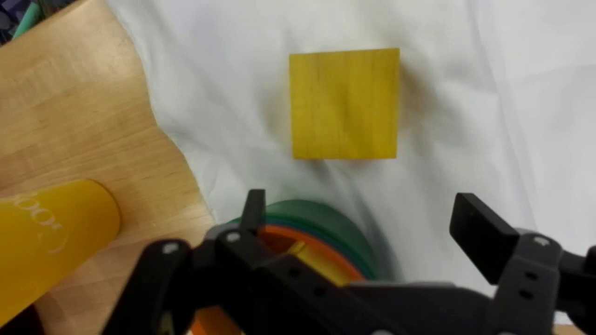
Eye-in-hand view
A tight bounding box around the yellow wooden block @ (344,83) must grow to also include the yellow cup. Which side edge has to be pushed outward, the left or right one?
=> left
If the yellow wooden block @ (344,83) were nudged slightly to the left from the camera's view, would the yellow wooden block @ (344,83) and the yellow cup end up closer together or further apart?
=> closer together
